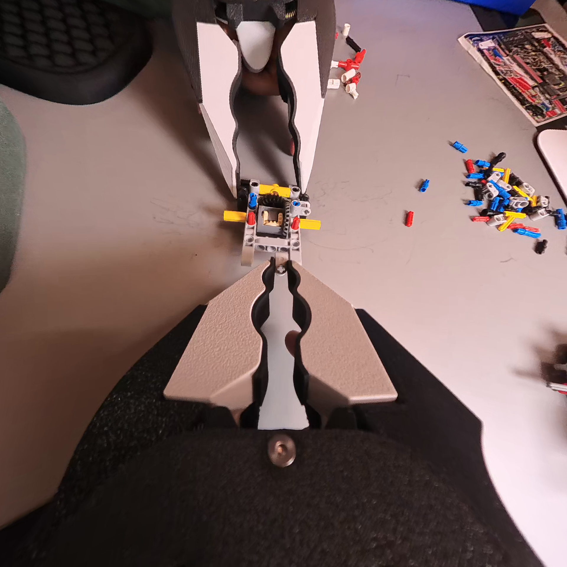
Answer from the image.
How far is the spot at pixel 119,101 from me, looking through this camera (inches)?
That's 8.4 inches.
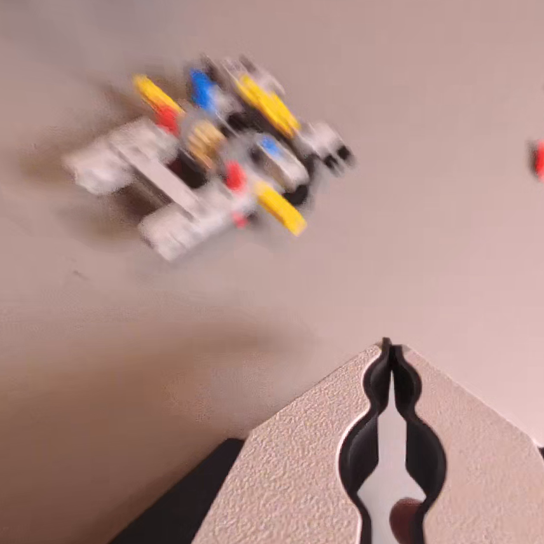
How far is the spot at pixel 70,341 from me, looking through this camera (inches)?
That's 7.4 inches.
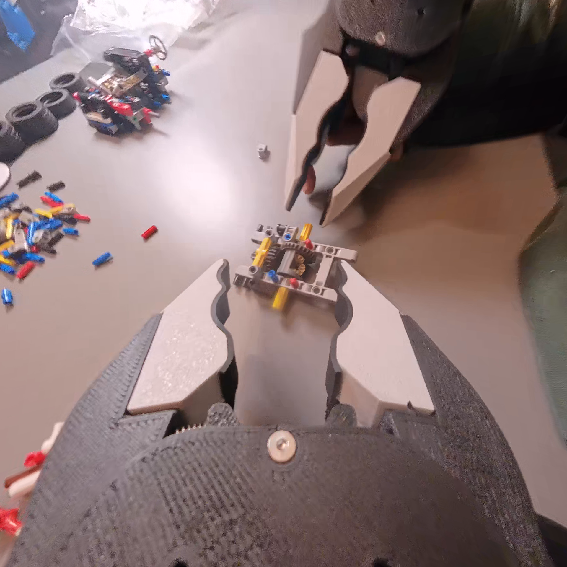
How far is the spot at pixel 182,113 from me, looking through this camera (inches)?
That's 11.9 inches.
